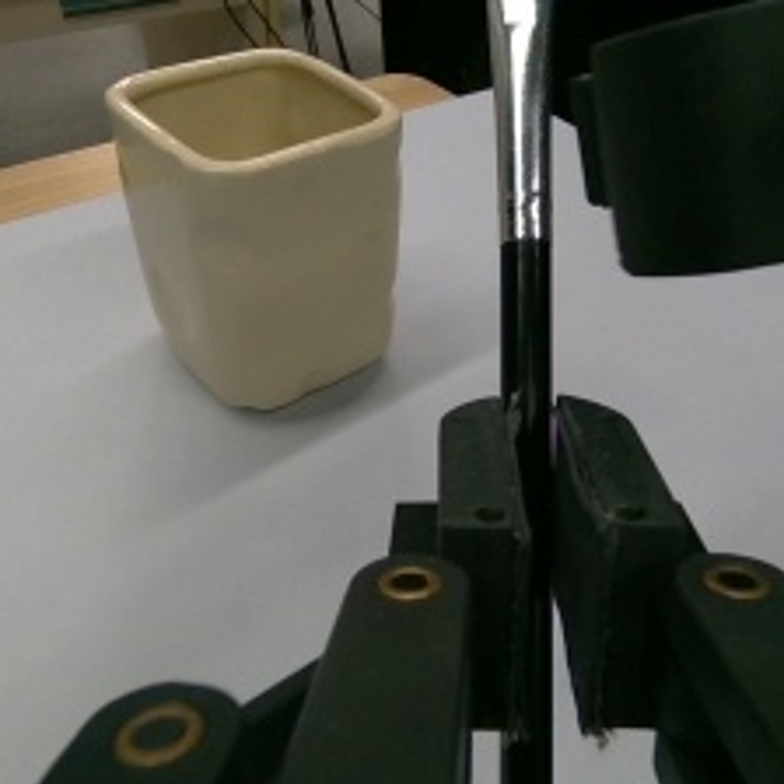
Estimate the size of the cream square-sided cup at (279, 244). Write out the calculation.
Actual size ≈ 12.8 cm
Edges: (241, 52), (308, 388)
Size in the image = √((308 - 241)² + (388 - 52)²) = 343 px
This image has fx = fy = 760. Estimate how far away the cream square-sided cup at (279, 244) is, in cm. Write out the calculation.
Depth = focal length · actual size / size in the image = 760 · 12.8 / 343 = 28.4 cm
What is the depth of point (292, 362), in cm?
28.3
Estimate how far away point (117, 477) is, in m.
0.273
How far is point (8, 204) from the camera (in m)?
0.421
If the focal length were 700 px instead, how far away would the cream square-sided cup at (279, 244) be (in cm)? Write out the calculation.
Depth = focal length · actual size / size in the image = 700 · 12.8 / 343 = 26.1 cm
